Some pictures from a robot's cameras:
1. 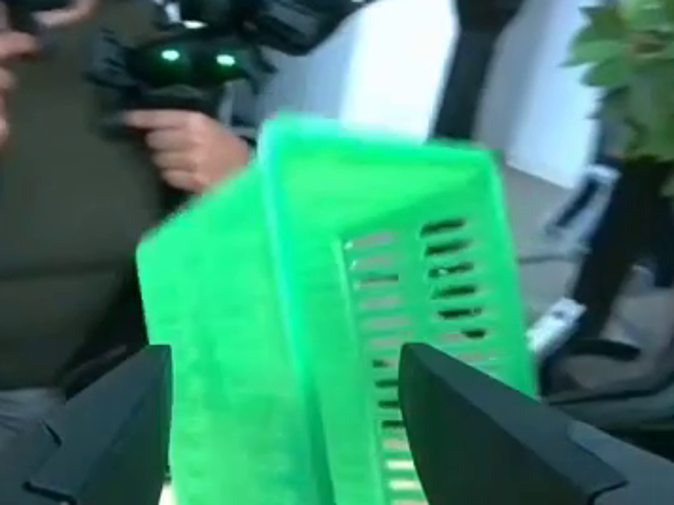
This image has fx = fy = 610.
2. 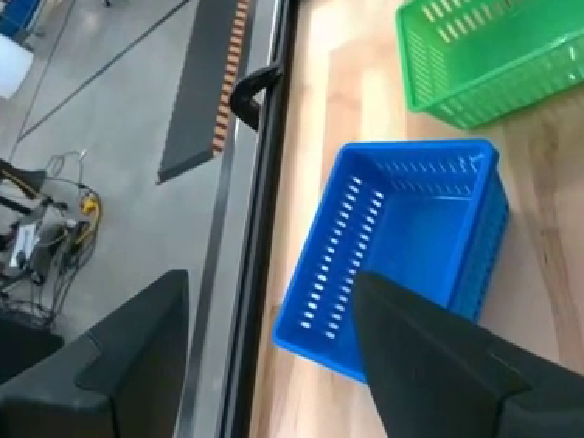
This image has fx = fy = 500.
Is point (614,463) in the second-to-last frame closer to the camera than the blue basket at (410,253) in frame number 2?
Yes
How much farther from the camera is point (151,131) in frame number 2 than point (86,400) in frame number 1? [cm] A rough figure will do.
268 cm
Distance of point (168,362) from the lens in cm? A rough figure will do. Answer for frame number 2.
8 cm
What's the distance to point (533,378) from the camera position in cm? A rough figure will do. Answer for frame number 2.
7 cm
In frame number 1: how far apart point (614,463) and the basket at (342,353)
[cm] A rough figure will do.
13 cm
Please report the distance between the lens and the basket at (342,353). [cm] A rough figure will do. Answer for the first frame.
20 cm
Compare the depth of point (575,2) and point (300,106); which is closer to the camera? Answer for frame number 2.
Point (575,2)
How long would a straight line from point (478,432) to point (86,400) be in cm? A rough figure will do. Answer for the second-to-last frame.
5 cm
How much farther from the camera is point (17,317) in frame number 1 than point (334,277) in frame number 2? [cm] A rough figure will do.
24 cm
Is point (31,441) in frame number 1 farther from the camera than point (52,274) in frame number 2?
No
